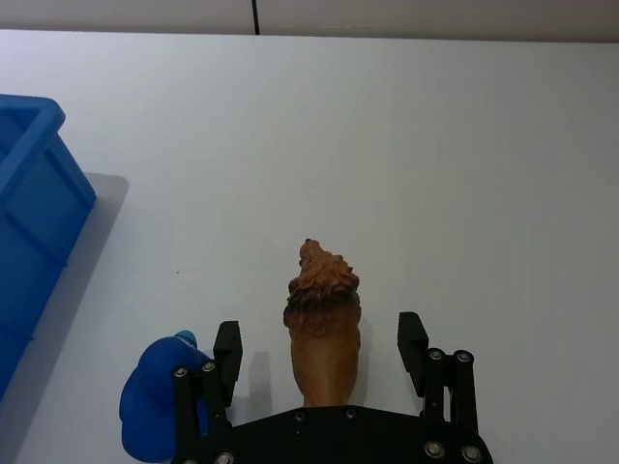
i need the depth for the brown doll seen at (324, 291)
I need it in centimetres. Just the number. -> 15.2
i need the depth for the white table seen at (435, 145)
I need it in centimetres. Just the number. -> 30.3
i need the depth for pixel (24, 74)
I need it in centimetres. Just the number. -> 36.0
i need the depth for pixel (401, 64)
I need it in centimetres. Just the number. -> 37.1
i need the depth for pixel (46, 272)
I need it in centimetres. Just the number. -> 21.9
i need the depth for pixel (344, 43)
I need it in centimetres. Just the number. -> 39.1
